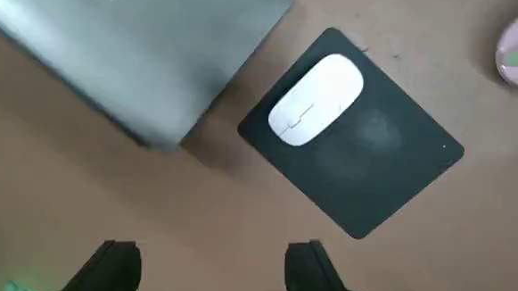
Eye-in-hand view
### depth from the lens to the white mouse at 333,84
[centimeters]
36.4 centimeters

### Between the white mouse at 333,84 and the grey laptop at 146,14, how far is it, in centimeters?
20.4 centimeters

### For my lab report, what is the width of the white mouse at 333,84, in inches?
2.2 inches

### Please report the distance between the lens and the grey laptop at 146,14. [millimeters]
344 millimeters

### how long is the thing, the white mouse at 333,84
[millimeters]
111 millimeters

